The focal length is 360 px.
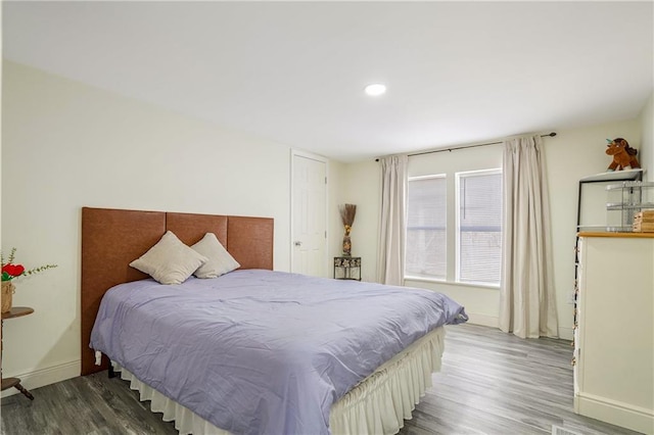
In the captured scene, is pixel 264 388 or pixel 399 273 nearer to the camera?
pixel 264 388

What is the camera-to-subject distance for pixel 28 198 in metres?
2.67

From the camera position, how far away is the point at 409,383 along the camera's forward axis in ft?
7.63

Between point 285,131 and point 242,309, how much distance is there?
254cm

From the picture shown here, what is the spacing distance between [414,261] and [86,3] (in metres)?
4.56

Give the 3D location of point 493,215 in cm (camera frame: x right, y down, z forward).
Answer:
(211, -2, 458)

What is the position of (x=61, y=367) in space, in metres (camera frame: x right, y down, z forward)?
(-2.07, 1.17, 2.81)

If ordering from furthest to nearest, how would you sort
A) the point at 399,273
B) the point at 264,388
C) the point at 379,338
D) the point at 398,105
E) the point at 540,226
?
the point at 399,273 > the point at 540,226 > the point at 398,105 > the point at 379,338 > the point at 264,388

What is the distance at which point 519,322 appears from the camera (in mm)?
4105

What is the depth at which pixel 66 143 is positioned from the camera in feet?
9.40

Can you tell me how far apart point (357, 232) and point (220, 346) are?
4186mm

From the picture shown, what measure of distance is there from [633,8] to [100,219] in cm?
390

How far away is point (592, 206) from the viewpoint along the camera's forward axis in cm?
387

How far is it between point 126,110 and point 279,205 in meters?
2.06

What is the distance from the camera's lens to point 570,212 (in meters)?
3.99

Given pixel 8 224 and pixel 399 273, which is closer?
pixel 8 224

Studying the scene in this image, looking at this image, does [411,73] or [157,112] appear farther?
[157,112]

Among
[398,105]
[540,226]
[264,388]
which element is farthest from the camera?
[540,226]

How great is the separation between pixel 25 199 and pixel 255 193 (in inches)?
87.2

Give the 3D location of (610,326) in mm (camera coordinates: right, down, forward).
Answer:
(1879, 721, 2385)

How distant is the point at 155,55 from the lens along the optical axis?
8.26ft

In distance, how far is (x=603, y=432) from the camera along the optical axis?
226cm

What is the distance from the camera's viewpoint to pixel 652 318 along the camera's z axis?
2.26m
